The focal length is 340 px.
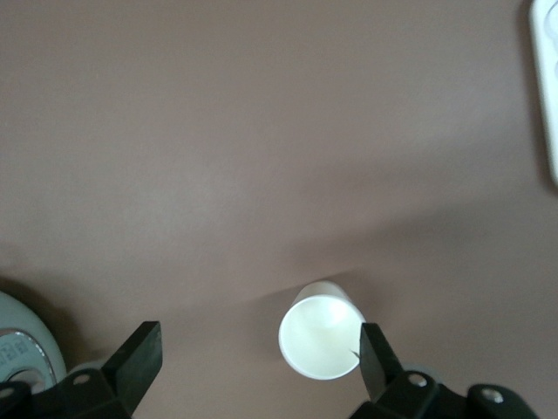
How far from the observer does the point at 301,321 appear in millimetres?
376

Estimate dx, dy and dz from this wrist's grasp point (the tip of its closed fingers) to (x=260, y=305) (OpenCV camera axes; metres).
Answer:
(-0.014, 0.043, 0.219)

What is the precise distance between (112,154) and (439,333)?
41.9 cm

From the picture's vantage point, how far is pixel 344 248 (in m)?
0.373

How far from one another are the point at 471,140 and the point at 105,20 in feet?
1.370

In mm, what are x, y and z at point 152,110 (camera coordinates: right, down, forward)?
(-144, -114, 374)

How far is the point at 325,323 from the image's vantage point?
1.233 feet

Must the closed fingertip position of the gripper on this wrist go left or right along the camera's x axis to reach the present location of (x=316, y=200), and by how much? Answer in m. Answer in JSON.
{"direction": "right", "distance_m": 0.048}

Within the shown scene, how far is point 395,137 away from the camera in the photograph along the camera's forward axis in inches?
14.18

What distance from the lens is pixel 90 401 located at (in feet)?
0.317

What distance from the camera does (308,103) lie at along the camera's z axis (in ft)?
1.191

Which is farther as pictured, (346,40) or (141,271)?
(141,271)

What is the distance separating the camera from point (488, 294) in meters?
0.367

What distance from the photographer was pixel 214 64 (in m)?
0.366

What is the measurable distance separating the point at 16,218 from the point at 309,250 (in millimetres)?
344

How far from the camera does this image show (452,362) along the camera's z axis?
0.375 metres

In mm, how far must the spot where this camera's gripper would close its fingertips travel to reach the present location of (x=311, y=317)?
223

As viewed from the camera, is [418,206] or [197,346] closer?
[418,206]

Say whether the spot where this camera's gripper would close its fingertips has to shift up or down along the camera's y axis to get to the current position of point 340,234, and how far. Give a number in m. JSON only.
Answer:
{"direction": "up", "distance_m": 0.039}

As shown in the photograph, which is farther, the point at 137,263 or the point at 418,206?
the point at 137,263

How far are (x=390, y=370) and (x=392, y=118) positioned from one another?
0.987ft

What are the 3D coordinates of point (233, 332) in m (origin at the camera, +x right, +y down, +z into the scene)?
(-0.056, 0.137, 0.388)

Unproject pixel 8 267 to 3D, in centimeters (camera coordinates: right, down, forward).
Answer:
(-32.5, 6.4, 39.8)

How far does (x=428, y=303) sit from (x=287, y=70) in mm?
297

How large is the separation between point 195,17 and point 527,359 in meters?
0.521
